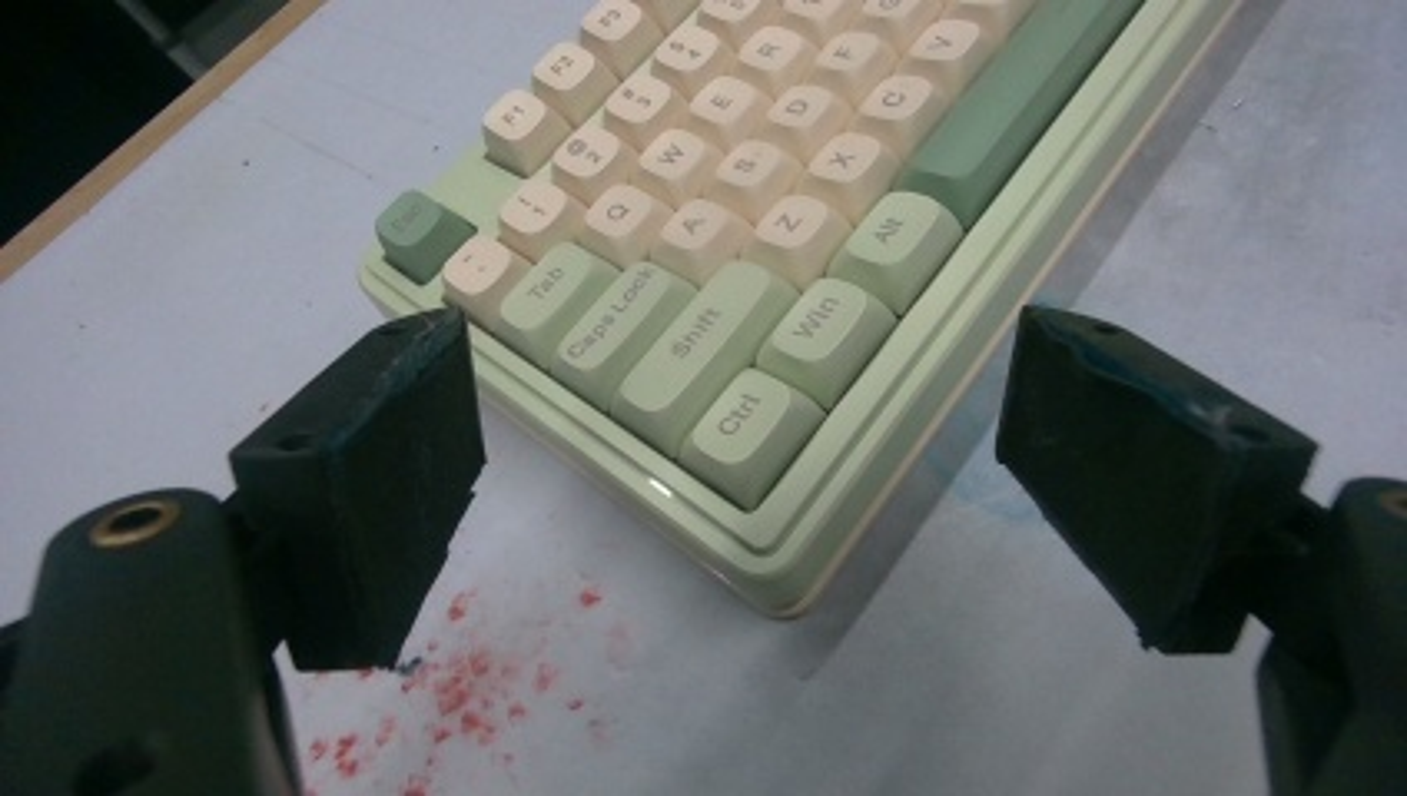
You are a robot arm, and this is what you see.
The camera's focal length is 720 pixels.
Q1. Grasp planning: width of the Ctrl key at (758, 422)? Reply in plain English.
A1. The estimated width of the Ctrl key at (758, 422) is 1.7cm.

Q2. i need the depth for the Ctrl key at (758, 422)
Reply in plain English.
A2. The Ctrl key at (758, 422) sits 12.5cm from the camera.

